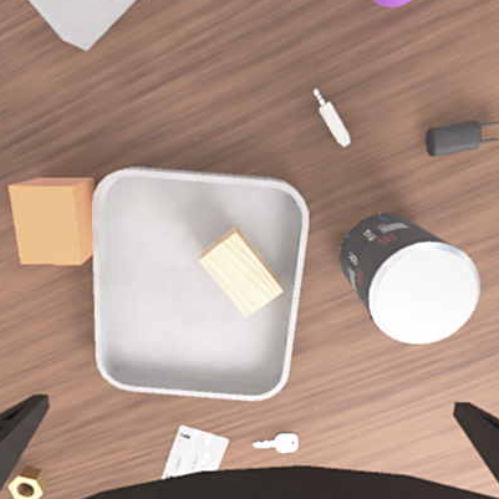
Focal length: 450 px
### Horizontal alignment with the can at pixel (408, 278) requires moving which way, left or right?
Right

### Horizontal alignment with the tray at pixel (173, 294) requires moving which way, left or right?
Left

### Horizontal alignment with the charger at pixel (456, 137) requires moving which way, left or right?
Right

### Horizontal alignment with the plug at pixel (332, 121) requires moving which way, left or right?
Right

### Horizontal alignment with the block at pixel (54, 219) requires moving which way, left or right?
Left

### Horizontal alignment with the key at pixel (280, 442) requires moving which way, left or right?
Right

